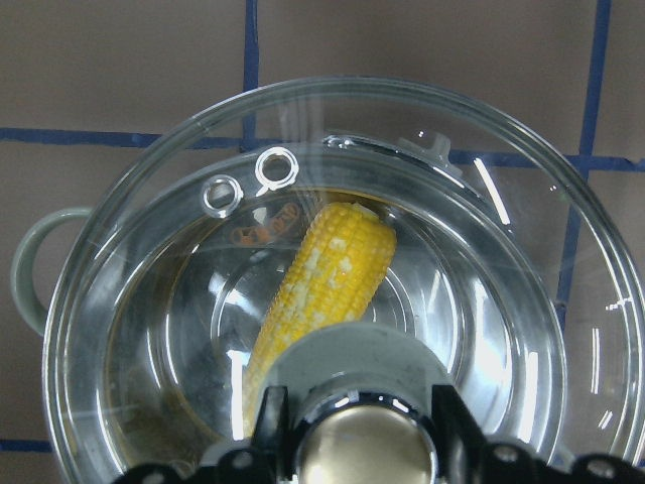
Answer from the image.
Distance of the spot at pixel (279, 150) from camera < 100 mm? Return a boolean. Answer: False
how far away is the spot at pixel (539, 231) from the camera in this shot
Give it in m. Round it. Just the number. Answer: 0.34
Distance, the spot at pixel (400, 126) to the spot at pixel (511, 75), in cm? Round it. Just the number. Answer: 8
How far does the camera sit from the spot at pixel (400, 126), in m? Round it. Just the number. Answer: 0.33
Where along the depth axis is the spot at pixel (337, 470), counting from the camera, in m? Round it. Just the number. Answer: 0.13
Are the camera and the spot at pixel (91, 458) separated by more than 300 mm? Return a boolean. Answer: False
